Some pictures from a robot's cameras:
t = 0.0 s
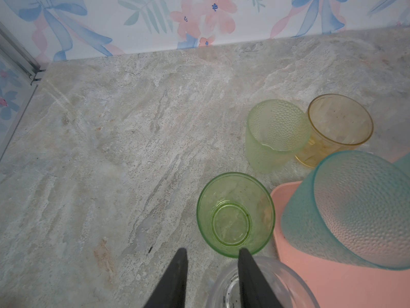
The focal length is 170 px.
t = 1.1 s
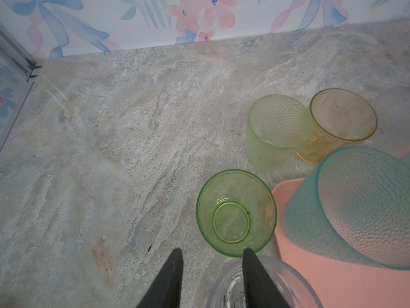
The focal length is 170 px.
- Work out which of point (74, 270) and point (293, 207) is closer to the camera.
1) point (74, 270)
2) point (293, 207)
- 2)
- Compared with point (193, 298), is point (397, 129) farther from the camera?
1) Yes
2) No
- 1)
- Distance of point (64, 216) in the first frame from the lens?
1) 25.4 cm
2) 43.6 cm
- 1)
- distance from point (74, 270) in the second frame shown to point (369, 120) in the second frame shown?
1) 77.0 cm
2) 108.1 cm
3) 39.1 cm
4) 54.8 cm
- 3)
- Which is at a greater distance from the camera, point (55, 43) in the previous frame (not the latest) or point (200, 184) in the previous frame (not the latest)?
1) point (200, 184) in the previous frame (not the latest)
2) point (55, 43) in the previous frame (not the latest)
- 2)
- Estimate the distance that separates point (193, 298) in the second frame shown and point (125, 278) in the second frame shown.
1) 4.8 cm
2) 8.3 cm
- 2)
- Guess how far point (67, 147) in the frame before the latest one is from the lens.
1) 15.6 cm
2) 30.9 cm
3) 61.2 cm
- 2)
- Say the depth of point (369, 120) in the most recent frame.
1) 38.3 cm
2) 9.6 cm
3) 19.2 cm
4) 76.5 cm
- 3)
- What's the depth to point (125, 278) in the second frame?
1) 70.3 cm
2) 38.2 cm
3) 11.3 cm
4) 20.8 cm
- 4)
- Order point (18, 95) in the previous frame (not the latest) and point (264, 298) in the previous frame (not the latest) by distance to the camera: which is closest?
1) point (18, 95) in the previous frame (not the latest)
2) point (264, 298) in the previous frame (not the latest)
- 2)
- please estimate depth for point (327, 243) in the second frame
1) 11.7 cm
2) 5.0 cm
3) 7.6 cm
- 1)
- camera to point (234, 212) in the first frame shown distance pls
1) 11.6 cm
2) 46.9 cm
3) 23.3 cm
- 3)
